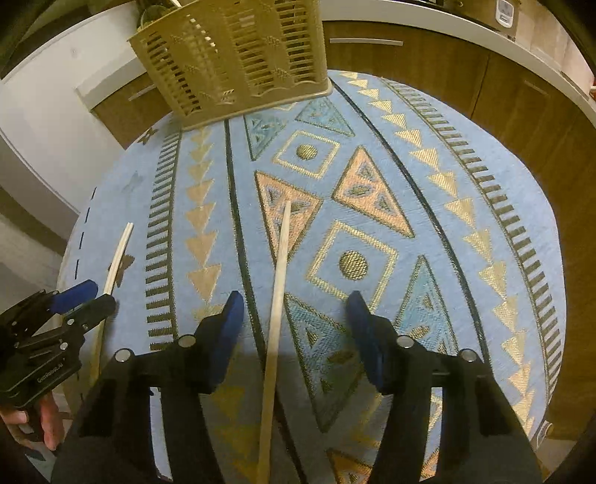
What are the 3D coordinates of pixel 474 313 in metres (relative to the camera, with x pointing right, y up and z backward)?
(0.113, -0.045, -0.108)

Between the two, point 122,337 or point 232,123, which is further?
point 232,123

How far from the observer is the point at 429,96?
0.646 feet

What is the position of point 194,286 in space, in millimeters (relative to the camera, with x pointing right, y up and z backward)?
(-72, -31, -149)

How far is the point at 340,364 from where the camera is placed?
0.11 metres

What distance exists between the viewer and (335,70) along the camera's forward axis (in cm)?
24.2

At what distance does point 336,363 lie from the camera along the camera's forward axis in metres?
0.12

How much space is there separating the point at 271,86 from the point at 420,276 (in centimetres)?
22.3

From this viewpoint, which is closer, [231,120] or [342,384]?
[342,384]

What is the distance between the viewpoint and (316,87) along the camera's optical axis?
20.7 centimetres

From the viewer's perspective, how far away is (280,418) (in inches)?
4.13

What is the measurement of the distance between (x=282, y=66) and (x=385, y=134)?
122mm

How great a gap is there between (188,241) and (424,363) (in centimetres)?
17.0

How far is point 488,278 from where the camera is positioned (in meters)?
0.11

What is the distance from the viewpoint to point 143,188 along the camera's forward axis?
0.21m

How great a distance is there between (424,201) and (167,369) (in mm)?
177

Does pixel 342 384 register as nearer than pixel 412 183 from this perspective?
Yes
